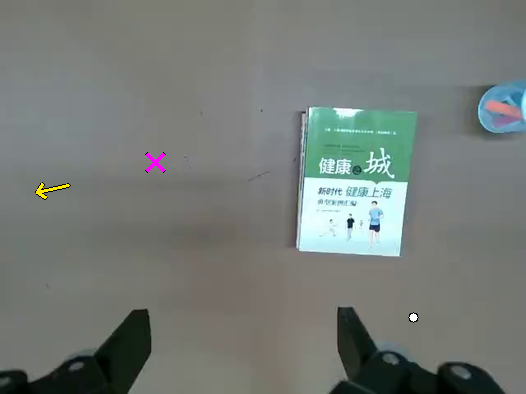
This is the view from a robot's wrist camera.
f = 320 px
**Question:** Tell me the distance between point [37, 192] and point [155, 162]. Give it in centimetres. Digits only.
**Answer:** 22.2

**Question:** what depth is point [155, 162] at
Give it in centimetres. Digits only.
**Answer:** 55.9

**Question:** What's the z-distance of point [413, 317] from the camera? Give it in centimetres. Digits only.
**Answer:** 60.6

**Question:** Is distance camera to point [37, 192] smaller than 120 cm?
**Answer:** Yes

